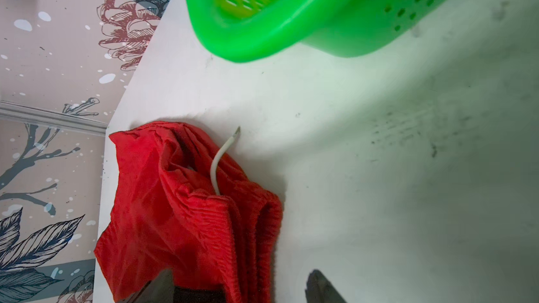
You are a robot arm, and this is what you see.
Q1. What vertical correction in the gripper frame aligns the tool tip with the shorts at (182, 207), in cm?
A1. down by 2.3 cm

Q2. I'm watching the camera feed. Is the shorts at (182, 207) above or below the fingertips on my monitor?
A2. above

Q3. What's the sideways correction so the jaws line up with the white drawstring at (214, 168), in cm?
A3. left by 2.2 cm

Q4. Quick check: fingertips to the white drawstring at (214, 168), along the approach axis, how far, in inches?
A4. ~4.4 in

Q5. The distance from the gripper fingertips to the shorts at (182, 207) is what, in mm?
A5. ~90 mm

